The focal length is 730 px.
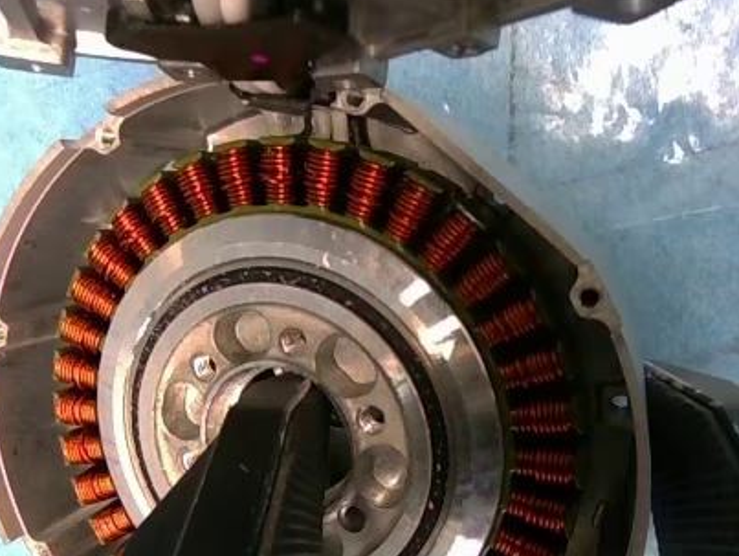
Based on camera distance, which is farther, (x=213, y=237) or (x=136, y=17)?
(x=213, y=237)

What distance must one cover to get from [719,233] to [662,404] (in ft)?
0.14

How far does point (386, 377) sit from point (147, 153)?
0.05 m

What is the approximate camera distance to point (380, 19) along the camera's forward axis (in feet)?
0.23

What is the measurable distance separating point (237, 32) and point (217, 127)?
0.106ft

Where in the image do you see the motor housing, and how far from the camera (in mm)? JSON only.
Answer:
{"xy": [404, 364], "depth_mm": 91}

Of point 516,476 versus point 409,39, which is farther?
point 516,476

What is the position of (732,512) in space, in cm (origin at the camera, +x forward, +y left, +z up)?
(6.7, -3.6, -2.3)

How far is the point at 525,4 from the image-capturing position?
0.06m

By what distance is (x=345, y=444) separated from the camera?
9.6 centimetres

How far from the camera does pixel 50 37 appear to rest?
8.1cm

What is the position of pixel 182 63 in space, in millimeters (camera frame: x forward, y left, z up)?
(78, 19, 22)

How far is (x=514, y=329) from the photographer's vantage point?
9.0 cm

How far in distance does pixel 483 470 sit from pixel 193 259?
4.7cm

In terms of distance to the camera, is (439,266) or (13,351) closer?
(439,266)

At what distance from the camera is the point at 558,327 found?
90 mm

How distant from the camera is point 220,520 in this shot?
66 mm

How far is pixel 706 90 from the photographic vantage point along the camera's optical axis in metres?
0.12
